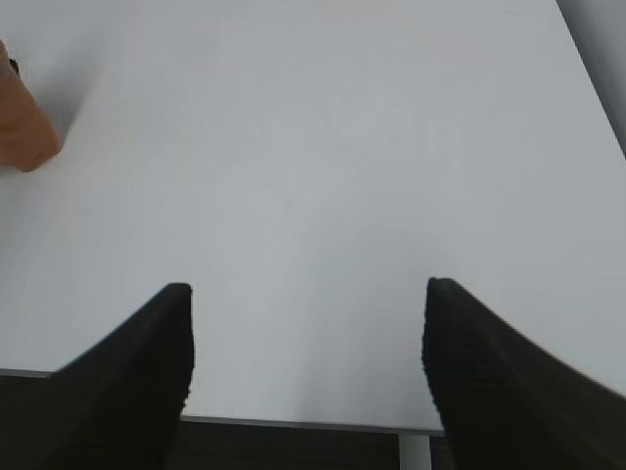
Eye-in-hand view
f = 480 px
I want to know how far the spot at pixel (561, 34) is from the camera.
roughly 561 millimeters

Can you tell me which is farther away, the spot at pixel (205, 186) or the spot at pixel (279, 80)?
the spot at pixel (279, 80)

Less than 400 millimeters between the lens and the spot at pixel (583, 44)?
nope

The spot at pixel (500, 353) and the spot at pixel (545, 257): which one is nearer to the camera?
the spot at pixel (500, 353)

